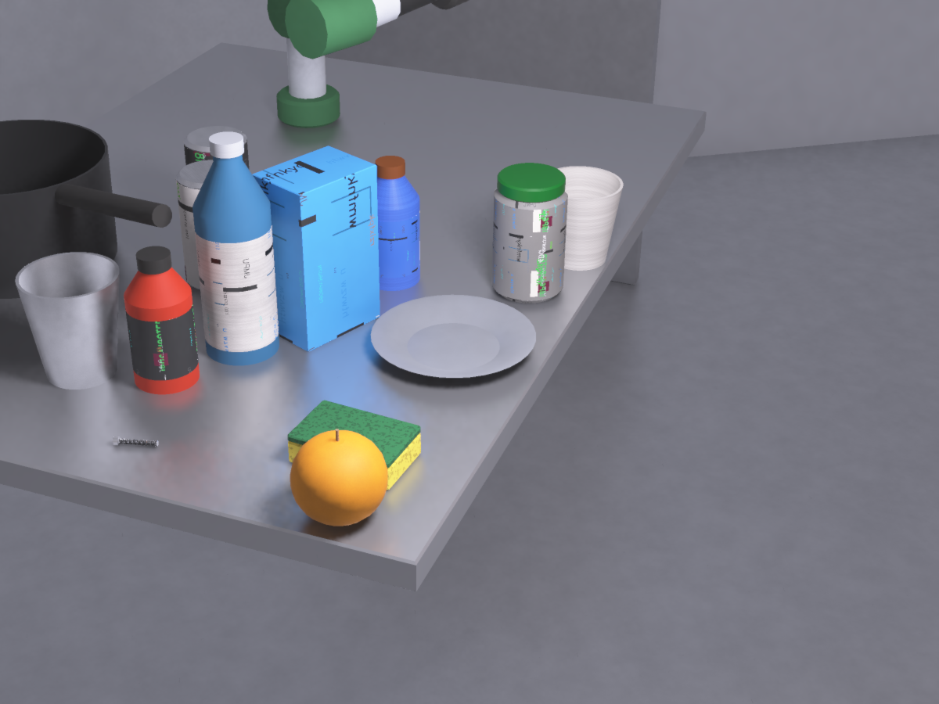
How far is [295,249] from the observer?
1317 mm

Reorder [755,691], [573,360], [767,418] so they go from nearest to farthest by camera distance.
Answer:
[755,691]
[767,418]
[573,360]

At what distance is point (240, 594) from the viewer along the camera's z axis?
8.006 ft

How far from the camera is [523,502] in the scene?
2.672 m

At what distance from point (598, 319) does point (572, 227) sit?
1.798m

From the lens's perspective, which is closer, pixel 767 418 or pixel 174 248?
pixel 174 248

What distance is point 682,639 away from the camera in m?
2.356

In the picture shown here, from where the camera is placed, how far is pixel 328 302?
136.1 centimetres

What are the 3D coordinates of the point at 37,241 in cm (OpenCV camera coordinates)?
(-43.1, -11.0, 142.6)

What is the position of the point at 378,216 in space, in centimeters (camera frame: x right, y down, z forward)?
(-9.1, -13.6, 143.3)

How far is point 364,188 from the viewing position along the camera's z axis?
4.401 feet

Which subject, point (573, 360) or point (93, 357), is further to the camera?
point (573, 360)

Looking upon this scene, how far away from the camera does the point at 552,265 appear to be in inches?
56.46

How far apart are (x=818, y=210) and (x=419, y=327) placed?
2602 millimetres

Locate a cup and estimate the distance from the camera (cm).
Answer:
[73, 321], 125.8 cm

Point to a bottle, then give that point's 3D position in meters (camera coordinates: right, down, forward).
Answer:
(397,226), at (-0.073, -0.126, 1.437)

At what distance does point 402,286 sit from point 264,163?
368 mm

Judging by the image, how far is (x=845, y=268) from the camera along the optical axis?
137.90 inches

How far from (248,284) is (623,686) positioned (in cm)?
121.0
